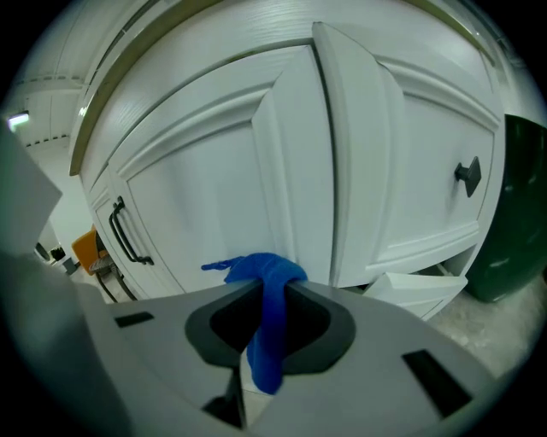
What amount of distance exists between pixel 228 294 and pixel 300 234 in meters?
0.069

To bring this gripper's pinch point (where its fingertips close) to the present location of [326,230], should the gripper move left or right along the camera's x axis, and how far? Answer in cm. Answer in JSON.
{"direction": "right", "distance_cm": 4.8}

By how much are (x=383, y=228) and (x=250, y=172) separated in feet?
0.377

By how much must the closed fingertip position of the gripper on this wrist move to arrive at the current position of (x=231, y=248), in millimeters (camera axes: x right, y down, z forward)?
(-38, -19, 21)

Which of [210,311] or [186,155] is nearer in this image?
[210,311]

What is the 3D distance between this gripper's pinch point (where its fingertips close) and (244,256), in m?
0.034

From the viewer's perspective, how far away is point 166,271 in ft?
0.584

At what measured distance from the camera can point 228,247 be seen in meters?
0.128

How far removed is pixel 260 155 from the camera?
8.5cm

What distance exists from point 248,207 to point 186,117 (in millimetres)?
91

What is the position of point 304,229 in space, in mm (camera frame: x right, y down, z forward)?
(24, 11, 102)

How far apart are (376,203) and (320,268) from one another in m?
0.076

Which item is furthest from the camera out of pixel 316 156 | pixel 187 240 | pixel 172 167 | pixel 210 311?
pixel 187 240

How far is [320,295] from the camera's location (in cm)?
6.9

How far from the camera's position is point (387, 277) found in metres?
0.102

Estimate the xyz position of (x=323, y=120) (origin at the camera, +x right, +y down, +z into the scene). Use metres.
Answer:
(0.030, -0.059, 0.067)

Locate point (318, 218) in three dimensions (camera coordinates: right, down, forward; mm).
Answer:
(33, 2, 95)

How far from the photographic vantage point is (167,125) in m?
0.078

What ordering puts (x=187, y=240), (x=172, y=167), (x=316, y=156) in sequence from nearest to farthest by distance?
(x=316, y=156), (x=172, y=167), (x=187, y=240)

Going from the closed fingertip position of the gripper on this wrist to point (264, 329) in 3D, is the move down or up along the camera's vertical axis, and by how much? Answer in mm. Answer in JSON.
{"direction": "down", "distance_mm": 51}

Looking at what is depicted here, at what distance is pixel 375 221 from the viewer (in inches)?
3.39

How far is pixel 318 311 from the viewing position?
0.060 metres

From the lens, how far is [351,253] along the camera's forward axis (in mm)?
101

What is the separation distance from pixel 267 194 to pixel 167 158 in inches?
3.98

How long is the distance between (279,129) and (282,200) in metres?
0.049

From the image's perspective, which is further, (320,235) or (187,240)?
(187,240)

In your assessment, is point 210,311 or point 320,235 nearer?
point 210,311
